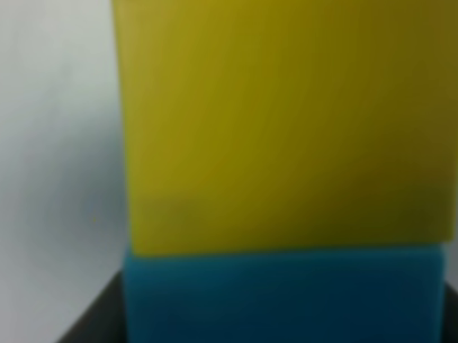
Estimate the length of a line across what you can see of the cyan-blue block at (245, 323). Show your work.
Real size: about 4.5 cm
Edge pixels: (126, 323), (440, 323)
Size in the image = 440 - 126 = 314 px
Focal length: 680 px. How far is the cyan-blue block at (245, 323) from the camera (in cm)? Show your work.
Distance = focal length * real size / size in the image = 680 * 4.5 / 314 = 9.7 cm
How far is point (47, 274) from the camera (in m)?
0.153
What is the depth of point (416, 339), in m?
0.100
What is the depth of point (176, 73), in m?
0.089
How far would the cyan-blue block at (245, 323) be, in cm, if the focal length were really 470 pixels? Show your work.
Distance = focal length * real size / size in the image = 470 * 4.5 / 314 = 6.7 cm
